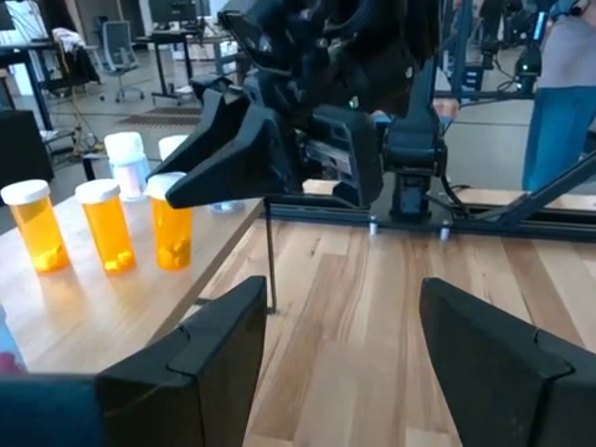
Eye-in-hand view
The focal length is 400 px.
- sideways offset the yellow medicine bottle @ (26, 194) vs gripper
- left: 202 mm
- how far ahead along the gripper direction is the yellow medicine bottle @ (26, 194)
- about 159 mm
- In image terms, is the yellow-orange medicine bottle @ (97, 193) left of the end effector? Return a boolean.
- true
- Tell me how much farther the gripper must advance to line up with the yellow-orange medicine bottle @ (97, 193).
- about 156 mm
